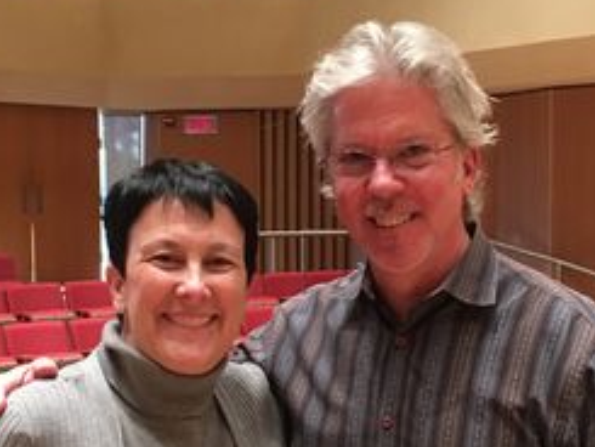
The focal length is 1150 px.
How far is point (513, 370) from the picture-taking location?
1.24 metres

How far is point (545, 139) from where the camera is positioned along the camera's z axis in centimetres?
993

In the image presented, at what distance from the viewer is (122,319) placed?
1.27m

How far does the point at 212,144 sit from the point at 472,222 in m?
11.2

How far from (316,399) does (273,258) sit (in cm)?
1080

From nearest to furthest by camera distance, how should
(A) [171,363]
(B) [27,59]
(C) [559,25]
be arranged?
(A) [171,363]
(C) [559,25]
(B) [27,59]

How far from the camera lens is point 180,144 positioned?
12.5m

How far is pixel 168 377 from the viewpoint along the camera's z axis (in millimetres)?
1214

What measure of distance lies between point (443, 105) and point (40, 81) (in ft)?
34.1

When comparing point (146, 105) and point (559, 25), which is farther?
point (146, 105)

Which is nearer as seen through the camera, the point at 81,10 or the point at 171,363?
the point at 171,363

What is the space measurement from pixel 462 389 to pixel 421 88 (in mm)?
333

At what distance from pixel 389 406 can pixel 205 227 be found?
0.94ft

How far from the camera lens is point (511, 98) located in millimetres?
10353

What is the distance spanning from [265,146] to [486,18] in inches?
160

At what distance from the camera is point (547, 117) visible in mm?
9901

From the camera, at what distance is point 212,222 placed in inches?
49.1

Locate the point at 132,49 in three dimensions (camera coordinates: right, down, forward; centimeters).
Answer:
(-156, -164, 1116)

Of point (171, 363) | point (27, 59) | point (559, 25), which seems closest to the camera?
point (171, 363)

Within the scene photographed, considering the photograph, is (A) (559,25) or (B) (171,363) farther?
(A) (559,25)

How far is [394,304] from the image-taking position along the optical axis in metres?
1.35

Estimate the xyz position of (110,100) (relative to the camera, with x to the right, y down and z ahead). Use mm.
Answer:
(-1898, -1241, 11943)

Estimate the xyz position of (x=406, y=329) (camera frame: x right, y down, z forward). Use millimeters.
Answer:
(126, 121, 1317)
